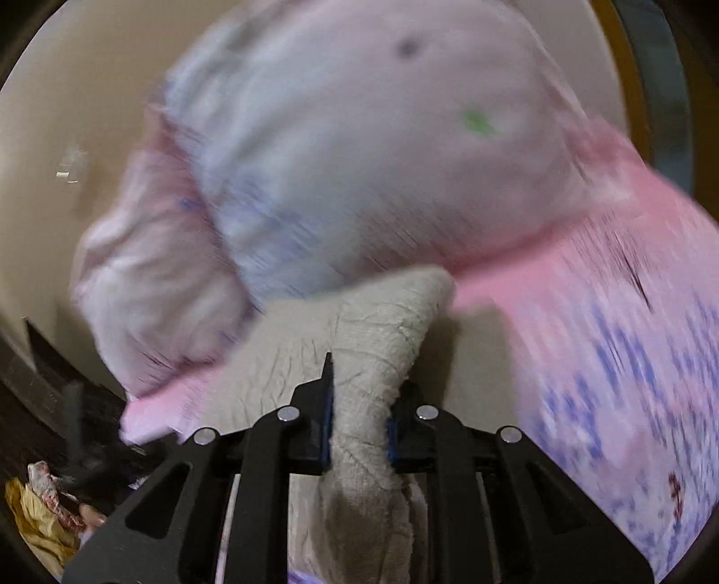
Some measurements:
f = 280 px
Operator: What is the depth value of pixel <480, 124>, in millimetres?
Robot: 162mm
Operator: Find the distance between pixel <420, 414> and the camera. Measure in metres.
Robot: 0.070m
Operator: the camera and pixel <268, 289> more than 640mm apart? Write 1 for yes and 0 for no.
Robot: 0
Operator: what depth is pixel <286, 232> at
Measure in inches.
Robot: 9.7in
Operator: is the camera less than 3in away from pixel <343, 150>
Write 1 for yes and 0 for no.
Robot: 0
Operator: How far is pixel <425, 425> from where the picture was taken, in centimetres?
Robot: 6.7cm
